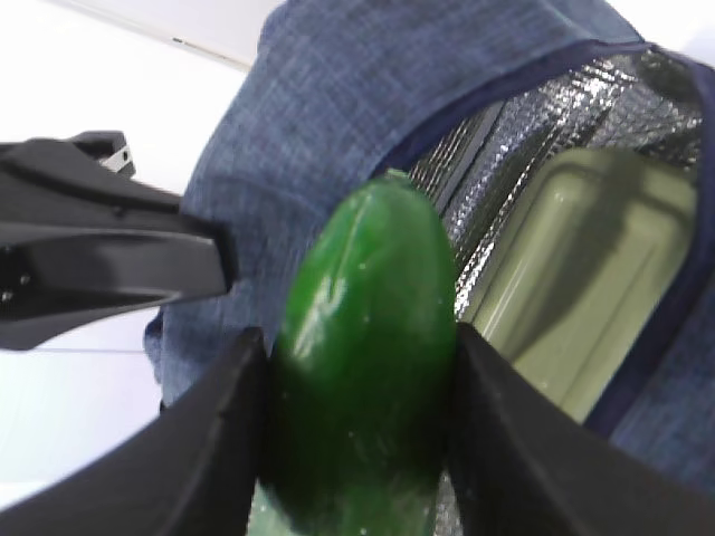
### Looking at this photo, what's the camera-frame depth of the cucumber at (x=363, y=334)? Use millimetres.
Somewhere near 94 millimeters.

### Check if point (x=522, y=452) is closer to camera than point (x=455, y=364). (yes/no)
Yes

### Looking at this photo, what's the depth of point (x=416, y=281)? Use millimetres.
Roughly 97 millimeters.

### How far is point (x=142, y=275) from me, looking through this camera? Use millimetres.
That's 174 millimeters.

